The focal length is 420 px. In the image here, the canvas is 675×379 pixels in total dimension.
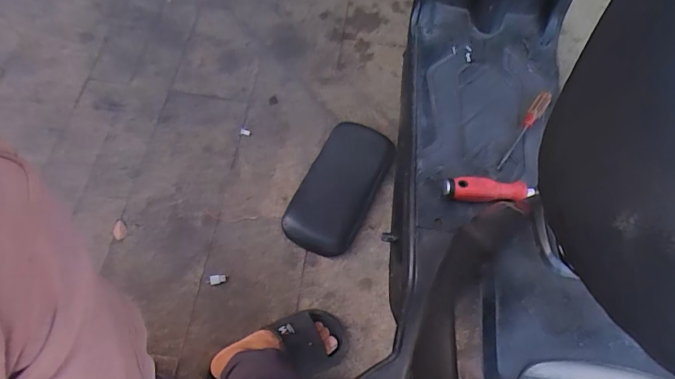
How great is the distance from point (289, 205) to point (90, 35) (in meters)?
0.706

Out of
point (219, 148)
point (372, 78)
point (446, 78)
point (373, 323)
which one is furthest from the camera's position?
point (372, 78)

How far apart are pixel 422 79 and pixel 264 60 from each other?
467 mm

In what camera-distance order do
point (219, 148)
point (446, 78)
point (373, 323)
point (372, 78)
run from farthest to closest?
point (372, 78)
point (219, 148)
point (373, 323)
point (446, 78)

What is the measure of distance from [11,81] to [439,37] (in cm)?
93.6

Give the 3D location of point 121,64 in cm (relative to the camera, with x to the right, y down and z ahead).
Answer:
(-54.5, -31.5, 106.2)

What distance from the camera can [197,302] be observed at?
82.3cm

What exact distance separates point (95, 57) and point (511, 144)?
93.9 cm

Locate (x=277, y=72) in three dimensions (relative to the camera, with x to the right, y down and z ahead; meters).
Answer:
(-0.147, -0.285, 1.024)

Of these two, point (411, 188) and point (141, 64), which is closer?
point (411, 188)

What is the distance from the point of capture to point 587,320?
1.132 ft

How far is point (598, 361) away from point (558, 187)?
19.7 centimetres

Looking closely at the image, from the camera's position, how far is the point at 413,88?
0.702 m

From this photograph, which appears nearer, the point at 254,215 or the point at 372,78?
the point at 254,215

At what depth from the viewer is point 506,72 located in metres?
0.726

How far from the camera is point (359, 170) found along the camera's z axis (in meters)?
0.959

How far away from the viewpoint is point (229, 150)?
0.944 metres

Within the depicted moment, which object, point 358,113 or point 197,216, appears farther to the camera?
point 358,113

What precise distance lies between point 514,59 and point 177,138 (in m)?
0.706

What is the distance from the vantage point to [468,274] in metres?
0.390

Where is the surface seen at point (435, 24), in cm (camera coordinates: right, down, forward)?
(18.1, -30.6, 78.0)

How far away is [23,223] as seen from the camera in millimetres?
222

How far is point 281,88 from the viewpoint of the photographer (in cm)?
103.2
